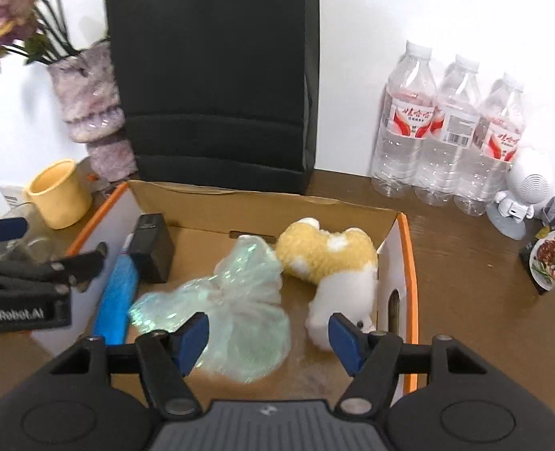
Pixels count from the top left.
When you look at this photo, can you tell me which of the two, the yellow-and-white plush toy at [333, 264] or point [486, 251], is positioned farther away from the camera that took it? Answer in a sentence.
That's point [486, 251].
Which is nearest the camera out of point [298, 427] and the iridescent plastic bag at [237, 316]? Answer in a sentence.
Point [298, 427] is closest.
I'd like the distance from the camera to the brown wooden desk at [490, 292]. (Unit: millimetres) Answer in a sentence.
I'd say 292 mm.
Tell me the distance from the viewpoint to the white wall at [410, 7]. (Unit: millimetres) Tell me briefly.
Close to 264 mm.
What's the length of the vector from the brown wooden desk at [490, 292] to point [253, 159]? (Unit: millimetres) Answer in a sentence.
That's roughly 337 mm.
